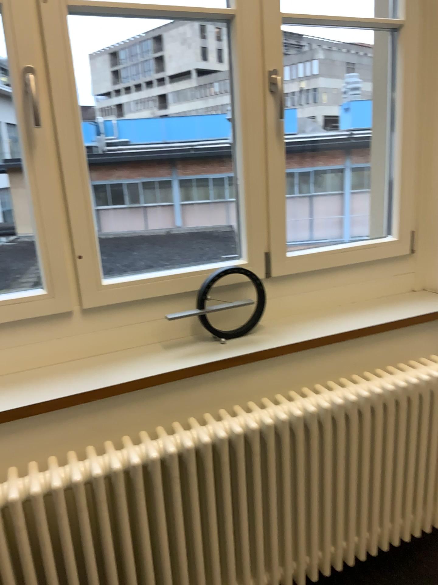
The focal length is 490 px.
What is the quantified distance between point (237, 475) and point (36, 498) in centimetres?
52

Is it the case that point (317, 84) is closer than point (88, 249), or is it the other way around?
point (88, 249)

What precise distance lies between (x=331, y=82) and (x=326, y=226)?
2.22 ft

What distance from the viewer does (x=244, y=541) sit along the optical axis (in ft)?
4.61

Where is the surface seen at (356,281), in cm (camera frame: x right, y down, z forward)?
(51, -2, 180)

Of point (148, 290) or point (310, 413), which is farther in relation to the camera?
point (148, 290)

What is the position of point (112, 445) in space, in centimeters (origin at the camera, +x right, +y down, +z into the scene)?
(-27, 41, 124)

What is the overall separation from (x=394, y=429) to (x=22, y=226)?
215 centimetres

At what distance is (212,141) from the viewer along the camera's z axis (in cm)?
332

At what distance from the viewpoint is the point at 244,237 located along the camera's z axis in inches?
61.7

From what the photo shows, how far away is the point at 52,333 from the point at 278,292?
751 mm

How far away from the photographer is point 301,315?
5.58 ft

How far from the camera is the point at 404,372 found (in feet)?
5.14

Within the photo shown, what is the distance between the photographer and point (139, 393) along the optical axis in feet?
4.34

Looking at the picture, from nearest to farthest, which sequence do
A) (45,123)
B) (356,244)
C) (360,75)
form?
(45,123)
(356,244)
(360,75)

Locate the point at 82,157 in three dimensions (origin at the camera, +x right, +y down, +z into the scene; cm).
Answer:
(-37, -35, 133)

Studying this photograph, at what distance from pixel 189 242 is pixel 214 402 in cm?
281

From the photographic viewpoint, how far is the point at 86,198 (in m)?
1.34

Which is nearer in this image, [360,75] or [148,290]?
[148,290]

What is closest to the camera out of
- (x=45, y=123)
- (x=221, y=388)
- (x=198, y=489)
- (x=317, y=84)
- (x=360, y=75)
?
(x=45, y=123)

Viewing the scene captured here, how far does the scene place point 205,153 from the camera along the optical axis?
11.5 ft

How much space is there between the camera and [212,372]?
1.40 meters

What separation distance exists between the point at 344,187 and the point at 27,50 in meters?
1.49
